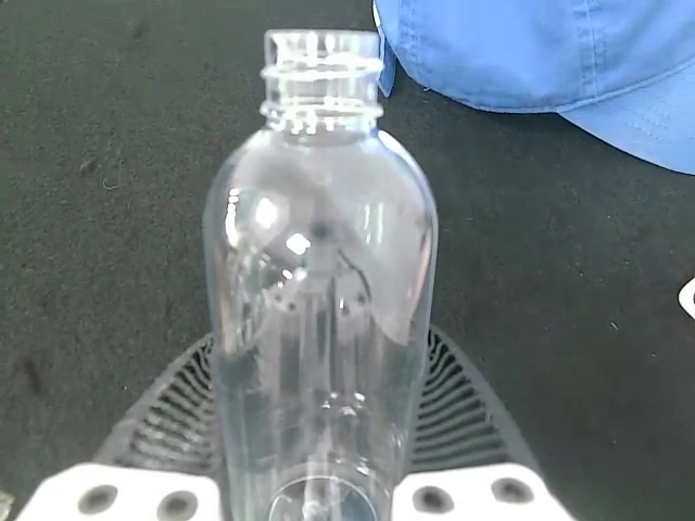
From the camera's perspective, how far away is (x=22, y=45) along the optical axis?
1.123ft

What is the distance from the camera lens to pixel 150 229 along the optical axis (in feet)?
0.90

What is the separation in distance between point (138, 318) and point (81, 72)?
7.06 inches

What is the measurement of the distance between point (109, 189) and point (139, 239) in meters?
0.04

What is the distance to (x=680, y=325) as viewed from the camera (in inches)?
8.65

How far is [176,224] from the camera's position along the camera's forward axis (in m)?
0.27

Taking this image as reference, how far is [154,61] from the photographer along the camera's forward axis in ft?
1.04

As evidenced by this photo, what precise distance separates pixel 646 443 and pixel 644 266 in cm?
7.9

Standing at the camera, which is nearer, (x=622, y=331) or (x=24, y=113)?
(x=622, y=331)

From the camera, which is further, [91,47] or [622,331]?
[91,47]

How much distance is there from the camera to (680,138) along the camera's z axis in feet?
0.80

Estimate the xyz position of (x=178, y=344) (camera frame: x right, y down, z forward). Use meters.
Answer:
(-0.082, 0.045, 0.248)

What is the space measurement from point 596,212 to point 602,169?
0.02 meters

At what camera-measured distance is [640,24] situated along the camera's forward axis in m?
0.21

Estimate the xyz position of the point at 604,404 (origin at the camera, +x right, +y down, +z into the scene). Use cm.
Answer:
(11.4, 6.4, 21.4)

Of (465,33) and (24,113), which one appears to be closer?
(465,33)

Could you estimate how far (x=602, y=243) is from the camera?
0.24 meters

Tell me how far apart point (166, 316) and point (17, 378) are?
0.08 meters

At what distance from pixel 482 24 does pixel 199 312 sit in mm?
195

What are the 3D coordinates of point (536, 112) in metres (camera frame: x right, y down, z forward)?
(0.105, -0.077, 0.264)

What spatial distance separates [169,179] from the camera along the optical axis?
0.28 meters
